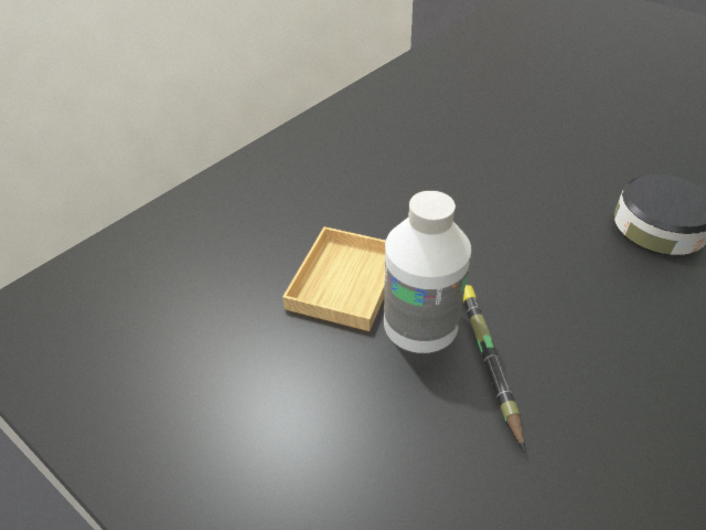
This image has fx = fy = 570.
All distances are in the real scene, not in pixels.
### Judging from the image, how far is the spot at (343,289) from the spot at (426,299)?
11 cm

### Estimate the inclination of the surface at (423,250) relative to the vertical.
36°

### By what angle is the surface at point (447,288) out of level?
90°

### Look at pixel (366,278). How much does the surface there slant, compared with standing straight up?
90°

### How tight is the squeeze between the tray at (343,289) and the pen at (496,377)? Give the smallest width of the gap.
6 cm

